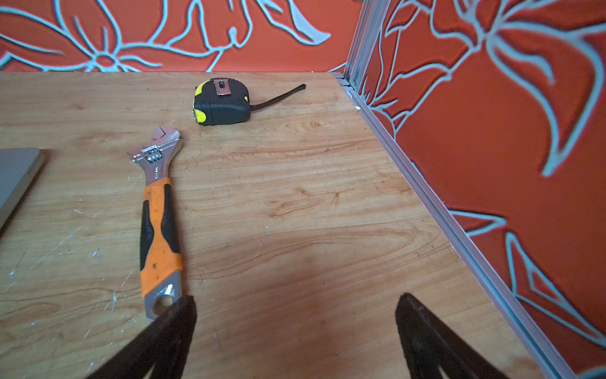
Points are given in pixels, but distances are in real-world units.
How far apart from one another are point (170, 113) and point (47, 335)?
0.250 m

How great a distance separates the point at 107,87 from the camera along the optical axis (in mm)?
323

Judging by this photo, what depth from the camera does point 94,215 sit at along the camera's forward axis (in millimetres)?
198

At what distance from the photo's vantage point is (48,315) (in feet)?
0.491

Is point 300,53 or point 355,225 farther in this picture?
point 300,53

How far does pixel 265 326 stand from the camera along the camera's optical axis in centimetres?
16.1

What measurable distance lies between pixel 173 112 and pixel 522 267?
470 millimetres

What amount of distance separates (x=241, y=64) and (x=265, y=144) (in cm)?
22.0

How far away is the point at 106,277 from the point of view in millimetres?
168

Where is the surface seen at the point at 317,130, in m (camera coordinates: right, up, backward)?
(0.031, 0.078, -0.322)

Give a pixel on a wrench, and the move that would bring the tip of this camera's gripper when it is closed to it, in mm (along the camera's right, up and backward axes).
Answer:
[158,222], offset (-124, 20, -94)

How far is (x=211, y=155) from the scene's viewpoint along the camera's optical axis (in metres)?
0.262

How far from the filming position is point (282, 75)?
416 millimetres

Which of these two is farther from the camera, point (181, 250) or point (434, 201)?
point (434, 201)

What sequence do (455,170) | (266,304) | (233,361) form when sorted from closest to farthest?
1. (233,361)
2. (266,304)
3. (455,170)

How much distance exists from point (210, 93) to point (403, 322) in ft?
0.975

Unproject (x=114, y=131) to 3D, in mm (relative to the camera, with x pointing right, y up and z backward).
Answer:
(-233, 64, -269)

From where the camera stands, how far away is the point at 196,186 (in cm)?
23.2
